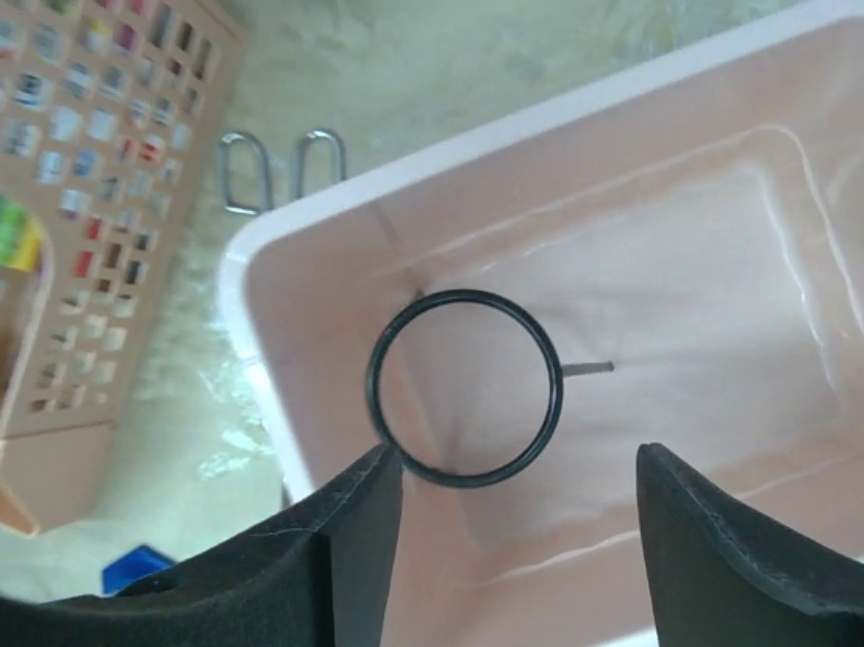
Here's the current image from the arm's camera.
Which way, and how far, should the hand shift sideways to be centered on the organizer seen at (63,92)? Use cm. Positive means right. -20.0
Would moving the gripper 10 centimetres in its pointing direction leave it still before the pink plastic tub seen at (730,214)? Yep.
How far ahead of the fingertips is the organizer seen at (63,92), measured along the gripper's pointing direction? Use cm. 20.1
